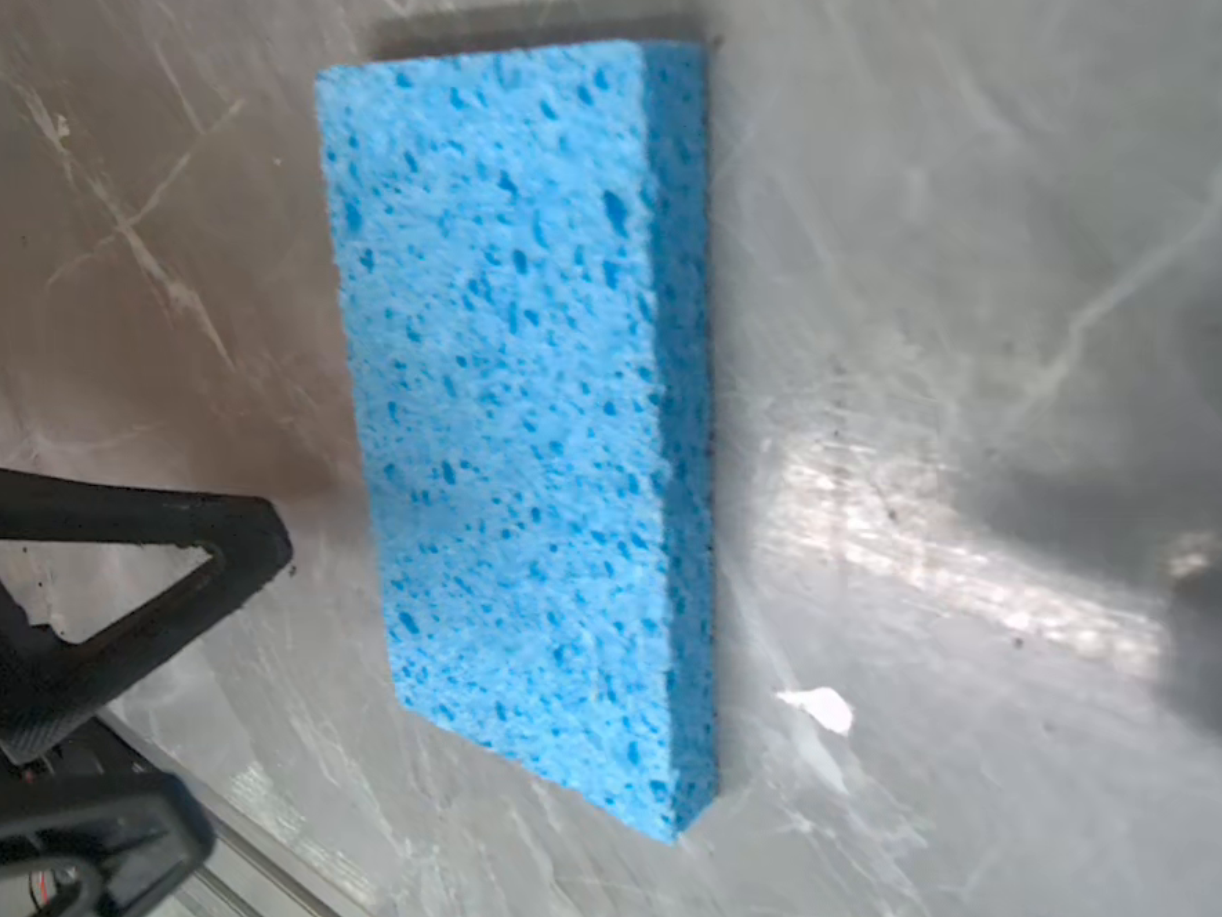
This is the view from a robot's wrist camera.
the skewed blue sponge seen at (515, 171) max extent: 12.1 cm
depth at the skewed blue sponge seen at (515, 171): 14.4 cm
